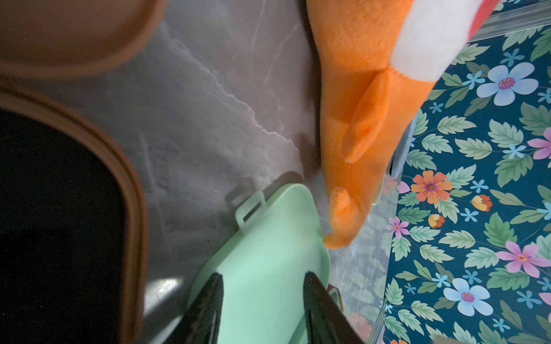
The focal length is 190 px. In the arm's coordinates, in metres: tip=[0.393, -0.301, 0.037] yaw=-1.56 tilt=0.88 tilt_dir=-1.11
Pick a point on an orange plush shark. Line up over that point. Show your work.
Orange plush shark: pixel (358, 119)
Where the gripper would land: (243, 267)
Error right in the image ≈ 0.054 m
Error up in the image ≈ 0.076 m
Image right, in the arm's axes = (cos(yaw), sin(yaw)) = (cos(-1.56), sin(-1.56)) = (0.011, -1.000)
Image up, in the arm's axes = (-sin(yaw), cos(yaw)) = (1.000, 0.011)
Move = error right · image right + error up · image up = 0.054 · (0.011, -1.000) + 0.076 · (1.000, 0.011) = (0.077, -0.053) m
New position = tip + move = (0.393, -0.301) + (0.077, -0.053) = (0.470, -0.354) m
Distance to move = √(0.077² + (-0.053)²) = 0.093 m
Lined up before the move (within 0.02 m)? 0.093 ≥ 0.02, so no
